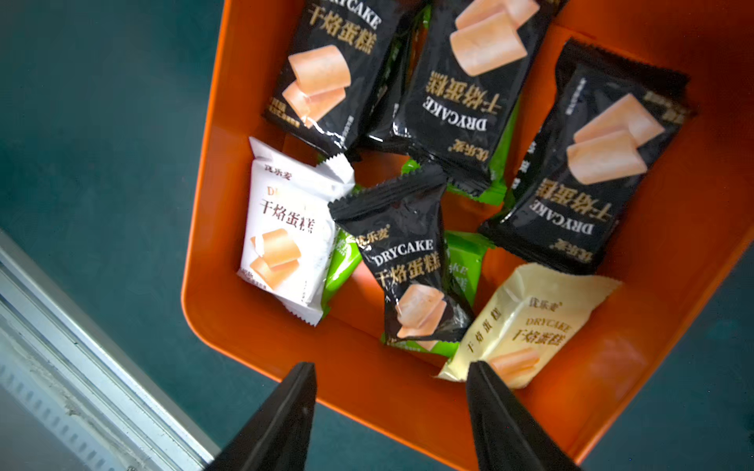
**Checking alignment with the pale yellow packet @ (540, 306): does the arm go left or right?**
right

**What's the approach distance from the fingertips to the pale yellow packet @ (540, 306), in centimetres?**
About 3.4 cm.

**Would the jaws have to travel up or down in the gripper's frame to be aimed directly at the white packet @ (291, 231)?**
To aim directly at the white packet @ (291, 231), the end effector must shift, in its own frame, up.

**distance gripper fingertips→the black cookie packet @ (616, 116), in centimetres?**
It measures 12.9 cm.

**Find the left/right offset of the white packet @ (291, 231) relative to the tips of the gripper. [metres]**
0.049 m to the left.

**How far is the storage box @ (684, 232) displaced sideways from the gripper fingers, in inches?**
It's 4.5 in to the right.

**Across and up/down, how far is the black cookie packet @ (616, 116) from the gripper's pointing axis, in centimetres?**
You'd move 8.8 cm to the right and 7.9 cm up.

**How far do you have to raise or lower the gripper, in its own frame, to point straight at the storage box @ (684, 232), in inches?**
In the gripper frame, the vertical correction needed to align with the storage box @ (684, 232) is 1.6 in up.

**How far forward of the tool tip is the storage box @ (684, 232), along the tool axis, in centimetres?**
Approx. 3.0 cm.

